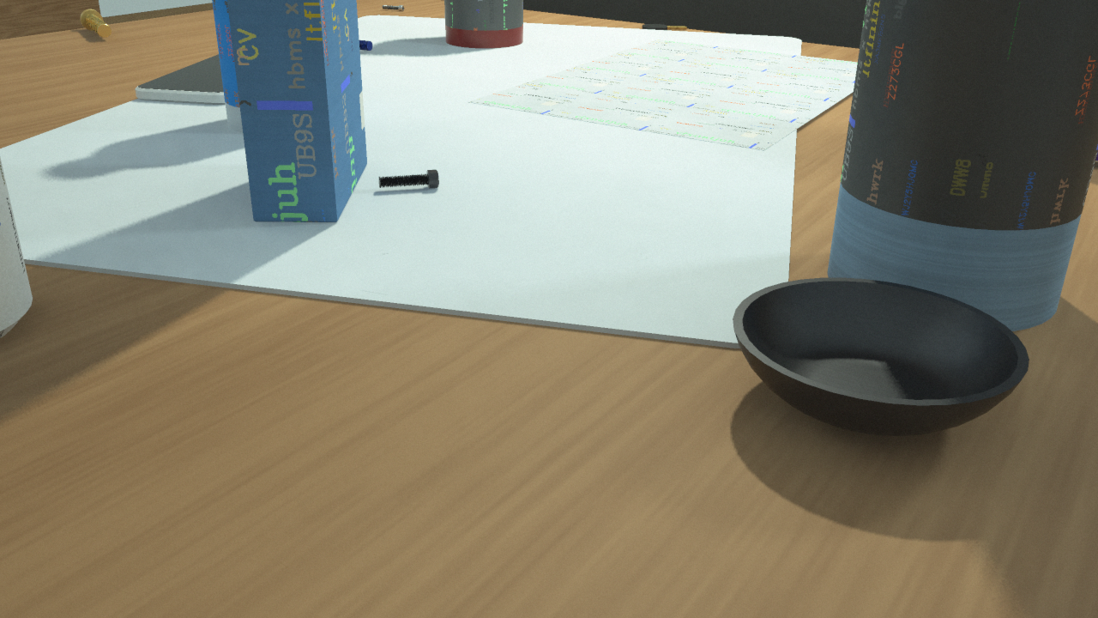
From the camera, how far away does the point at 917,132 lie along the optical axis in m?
0.34

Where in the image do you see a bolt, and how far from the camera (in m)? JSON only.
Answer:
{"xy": [411, 180], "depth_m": 0.491}

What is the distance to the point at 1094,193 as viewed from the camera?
0.51 meters

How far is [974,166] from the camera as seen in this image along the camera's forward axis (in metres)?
0.34

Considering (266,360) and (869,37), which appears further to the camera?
(869,37)

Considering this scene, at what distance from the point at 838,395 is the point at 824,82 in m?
0.52

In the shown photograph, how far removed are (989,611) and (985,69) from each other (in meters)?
0.18

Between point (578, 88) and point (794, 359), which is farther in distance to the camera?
point (578, 88)

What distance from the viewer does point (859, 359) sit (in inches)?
13.06

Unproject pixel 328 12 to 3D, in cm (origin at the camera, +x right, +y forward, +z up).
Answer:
(-9.6, 42.6, 12.8)

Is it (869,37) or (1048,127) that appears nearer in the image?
(1048,127)

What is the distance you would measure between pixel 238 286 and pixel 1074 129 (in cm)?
30.8

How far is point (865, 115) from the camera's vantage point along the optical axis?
1.186ft

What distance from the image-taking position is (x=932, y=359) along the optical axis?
0.33 m

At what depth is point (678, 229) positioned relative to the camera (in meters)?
0.45

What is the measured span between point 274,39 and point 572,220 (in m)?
0.15

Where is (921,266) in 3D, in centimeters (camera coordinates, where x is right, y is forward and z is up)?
(13.5, 35.7, 1.5)

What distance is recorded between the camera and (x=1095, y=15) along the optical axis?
31.5cm
